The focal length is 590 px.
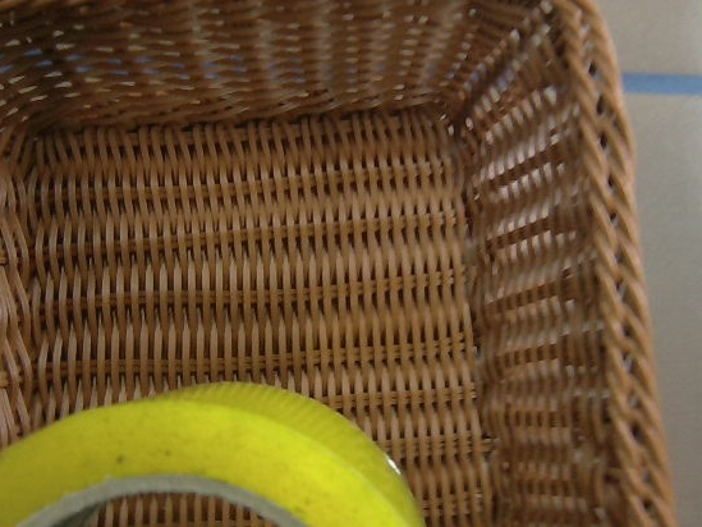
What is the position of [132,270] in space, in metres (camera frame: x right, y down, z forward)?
(-0.085, 0.003, 0.233)

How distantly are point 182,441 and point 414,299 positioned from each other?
0.459 ft

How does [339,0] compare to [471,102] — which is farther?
[471,102]

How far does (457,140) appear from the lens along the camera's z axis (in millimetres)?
243

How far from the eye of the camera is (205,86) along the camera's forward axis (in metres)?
0.224

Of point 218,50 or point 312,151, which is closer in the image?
point 218,50

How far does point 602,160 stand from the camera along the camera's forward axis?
186 mm

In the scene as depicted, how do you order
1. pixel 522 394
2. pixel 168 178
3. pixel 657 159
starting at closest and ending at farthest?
1. pixel 522 394
2. pixel 168 178
3. pixel 657 159

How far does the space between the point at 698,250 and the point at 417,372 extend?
0.453 ft

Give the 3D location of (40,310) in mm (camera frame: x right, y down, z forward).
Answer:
(-119, 18, 230)

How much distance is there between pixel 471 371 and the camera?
0.772ft

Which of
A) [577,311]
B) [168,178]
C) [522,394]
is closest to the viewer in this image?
[577,311]

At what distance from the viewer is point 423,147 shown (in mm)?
244

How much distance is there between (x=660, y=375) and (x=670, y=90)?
0.128 meters

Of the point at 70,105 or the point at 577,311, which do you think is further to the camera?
the point at 70,105

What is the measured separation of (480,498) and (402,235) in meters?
0.107

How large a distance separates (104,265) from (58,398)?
2.07 inches

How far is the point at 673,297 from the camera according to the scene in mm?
255

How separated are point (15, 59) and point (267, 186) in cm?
9.6

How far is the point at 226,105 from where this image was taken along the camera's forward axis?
0.766 feet

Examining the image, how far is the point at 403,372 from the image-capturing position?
235 mm

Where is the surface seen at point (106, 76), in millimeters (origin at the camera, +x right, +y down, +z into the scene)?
(-88, -68, 215)

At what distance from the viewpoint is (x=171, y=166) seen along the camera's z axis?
23.8cm
